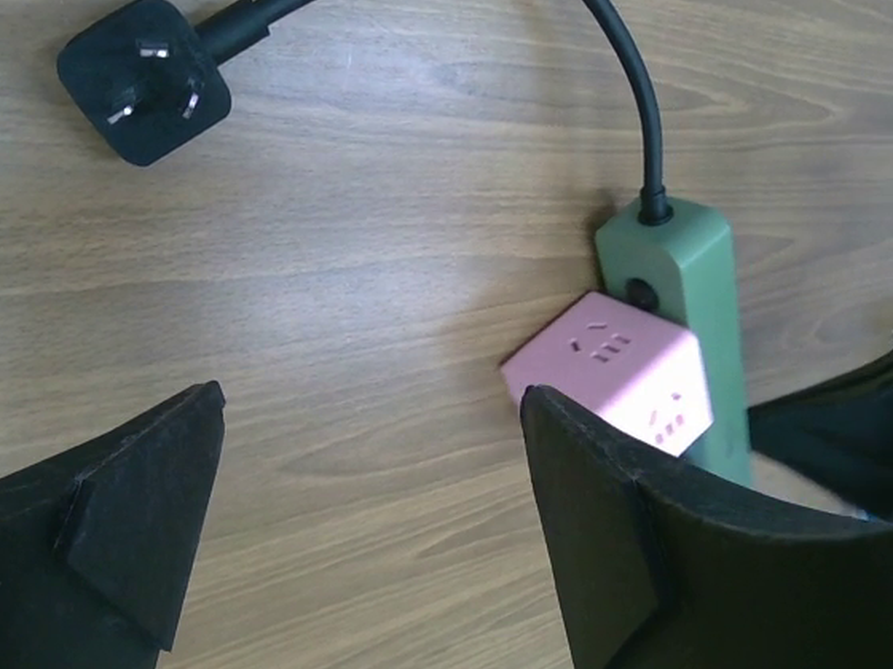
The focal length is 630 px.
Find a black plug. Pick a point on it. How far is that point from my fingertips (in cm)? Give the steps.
Where the fingertips would meet: at (372, 395), depth ≈ 14.9 cm
Black plug: at (139, 70), depth ≈ 15.1 cm
Ahead = object depth − fingertip depth = 15.1 − 14.9 = 0.2 cm
Right of the fingertips ≈ -5.7 cm
Down from the fingertips ≈ -7.9 cm
Straight-line distance = √(ahead² + right² + down²) = √(0.2² + (-5.7)² + (-7.9)²) = 9.7 cm
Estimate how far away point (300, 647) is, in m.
0.28
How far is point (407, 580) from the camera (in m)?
0.30
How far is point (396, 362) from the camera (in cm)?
25.3
